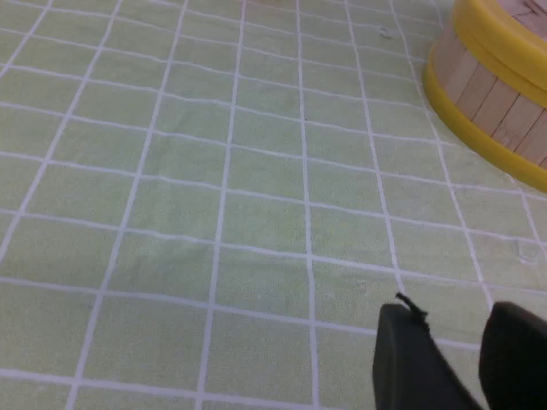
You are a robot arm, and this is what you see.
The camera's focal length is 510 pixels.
the spot at (367, 212) range from camera = 30.3 centimetres
the spot at (227, 83) vs the spot at (291, 344) farther = The spot at (227, 83)
the spot at (166, 251) camera depth = 24.8 centimetres
